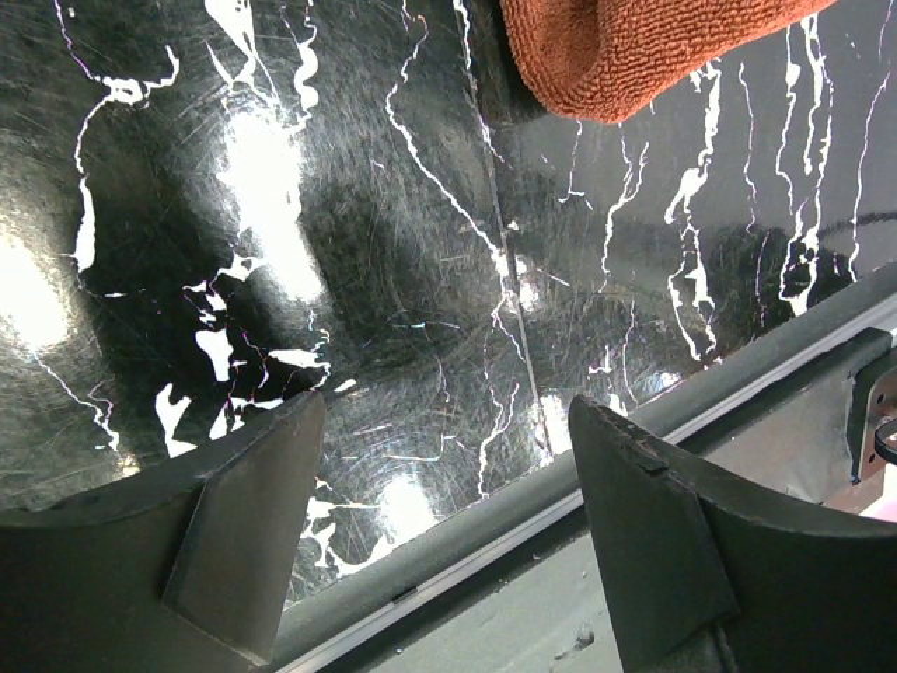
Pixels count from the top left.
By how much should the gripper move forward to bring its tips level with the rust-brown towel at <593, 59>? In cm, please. 5.6 centimeters
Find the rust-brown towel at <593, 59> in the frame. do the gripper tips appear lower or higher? lower
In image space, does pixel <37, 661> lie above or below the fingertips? below
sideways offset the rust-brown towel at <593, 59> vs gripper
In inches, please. right by 1.4 inches
